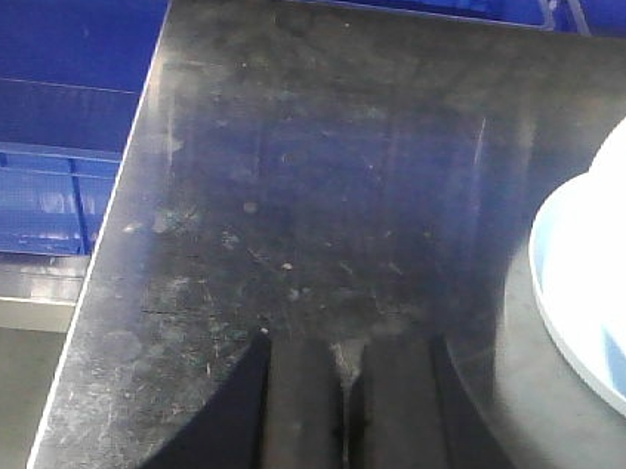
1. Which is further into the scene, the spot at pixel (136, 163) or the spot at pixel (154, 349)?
The spot at pixel (136, 163).
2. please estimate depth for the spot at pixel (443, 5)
106.3 centimetres.
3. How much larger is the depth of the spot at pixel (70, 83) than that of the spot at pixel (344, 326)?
70.9 centimetres.
